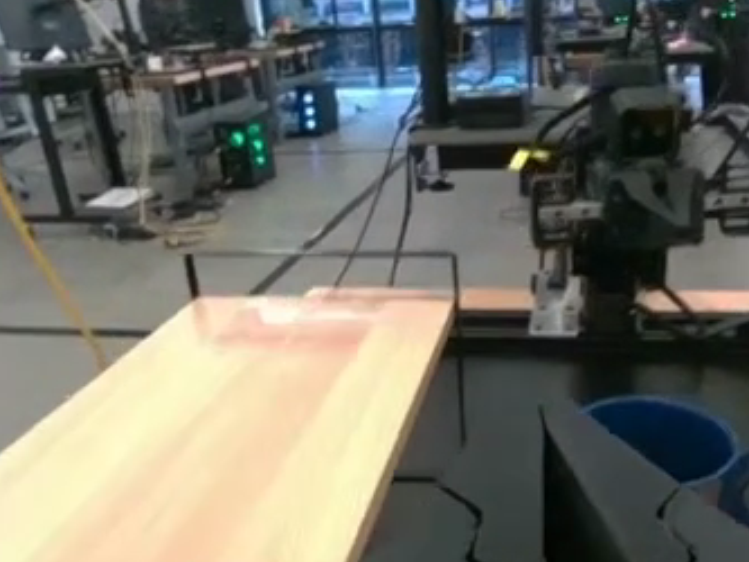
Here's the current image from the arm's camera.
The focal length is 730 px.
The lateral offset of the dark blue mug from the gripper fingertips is 12 cm right.
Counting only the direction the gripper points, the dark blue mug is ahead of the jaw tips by 33 cm.
